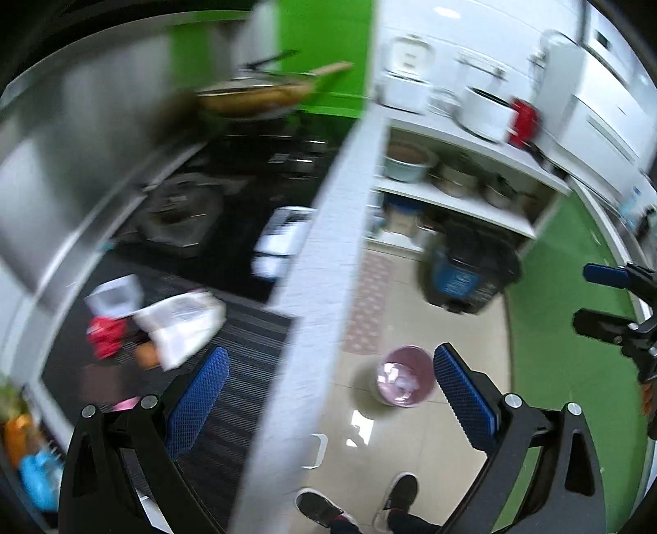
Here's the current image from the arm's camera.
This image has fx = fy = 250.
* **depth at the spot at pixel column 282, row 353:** 27.9 centimeters
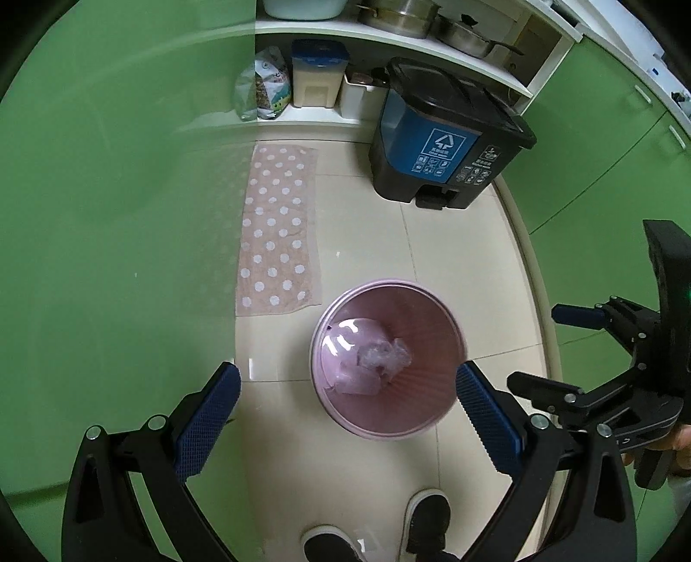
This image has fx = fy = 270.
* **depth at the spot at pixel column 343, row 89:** 67.3 centimeters
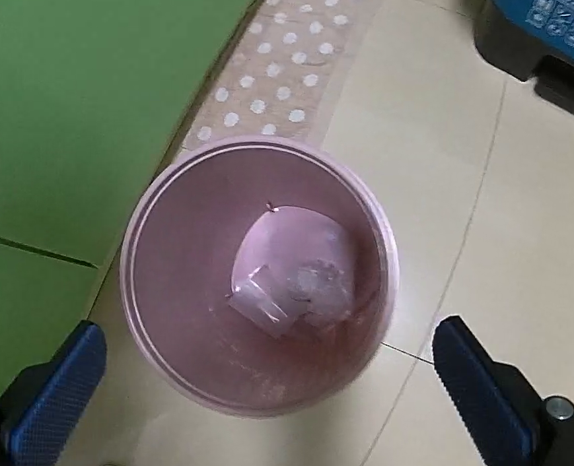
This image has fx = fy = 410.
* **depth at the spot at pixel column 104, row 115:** 42.9 centimeters
